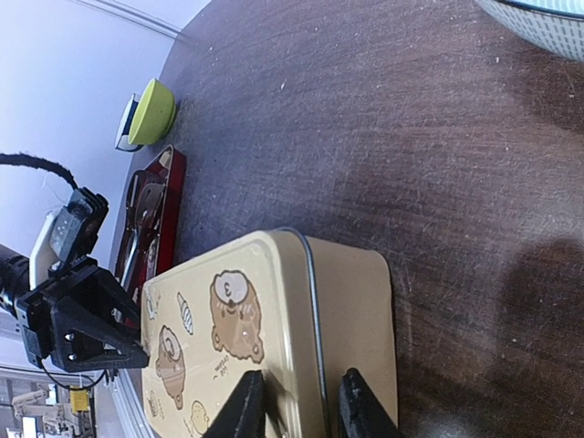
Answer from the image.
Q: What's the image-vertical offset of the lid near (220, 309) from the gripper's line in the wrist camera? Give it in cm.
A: Up by 1.0 cm
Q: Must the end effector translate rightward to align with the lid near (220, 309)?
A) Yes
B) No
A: B) No
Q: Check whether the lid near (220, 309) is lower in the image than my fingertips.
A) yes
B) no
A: B) no
